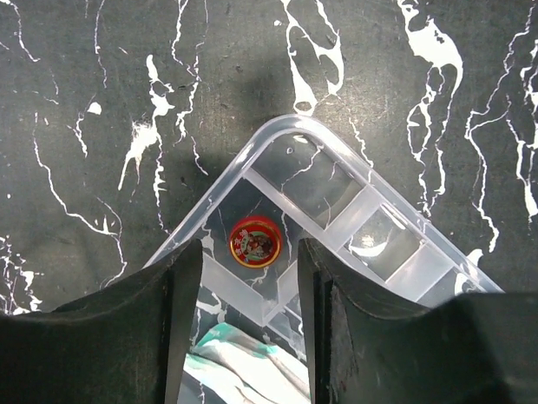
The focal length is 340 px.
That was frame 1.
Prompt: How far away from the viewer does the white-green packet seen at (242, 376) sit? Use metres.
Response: I'd say 0.191m.

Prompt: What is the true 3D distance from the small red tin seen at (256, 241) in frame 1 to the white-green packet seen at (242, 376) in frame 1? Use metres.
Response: Close to 0.085m.

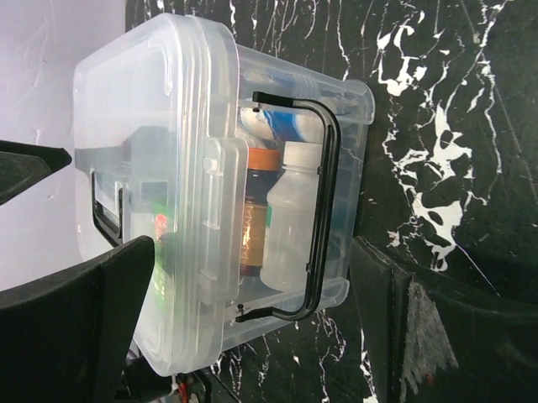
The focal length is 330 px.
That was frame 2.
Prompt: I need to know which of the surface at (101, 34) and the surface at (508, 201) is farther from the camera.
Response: The surface at (101, 34) is deeper.

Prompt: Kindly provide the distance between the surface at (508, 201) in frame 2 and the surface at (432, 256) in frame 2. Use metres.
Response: Somewhere around 0.048m.

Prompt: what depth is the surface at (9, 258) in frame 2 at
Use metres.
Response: Approximately 0.593m.

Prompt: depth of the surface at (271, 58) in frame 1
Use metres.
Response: It's about 0.154m away.

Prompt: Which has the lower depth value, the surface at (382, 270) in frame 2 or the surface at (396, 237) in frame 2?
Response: The closer one is the surface at (382, 270) in frame 2.

